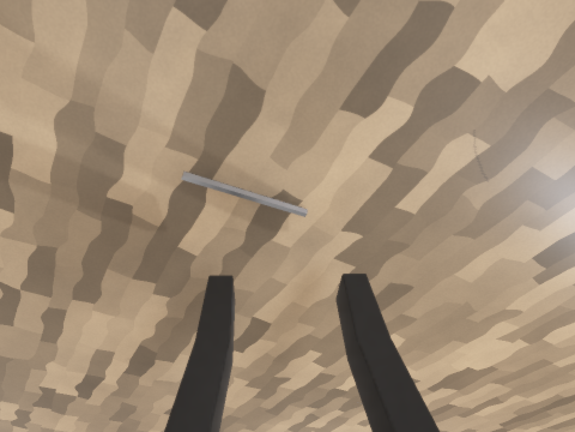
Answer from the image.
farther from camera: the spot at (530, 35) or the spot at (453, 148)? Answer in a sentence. That would be the spot at (453, 148).
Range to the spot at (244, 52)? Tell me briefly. Roughly 0.093 meters.
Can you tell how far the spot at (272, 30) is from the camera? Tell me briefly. Close to 0.090 meters.
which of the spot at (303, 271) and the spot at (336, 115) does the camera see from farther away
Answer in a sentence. The spot at (303, 271) is further.
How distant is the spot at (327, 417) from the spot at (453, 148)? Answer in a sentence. They're about 0.210 meters apart.
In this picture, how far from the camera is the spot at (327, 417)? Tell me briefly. 0.253 meters, roughly.
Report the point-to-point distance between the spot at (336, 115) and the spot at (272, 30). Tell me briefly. About 0.029 meters apart.
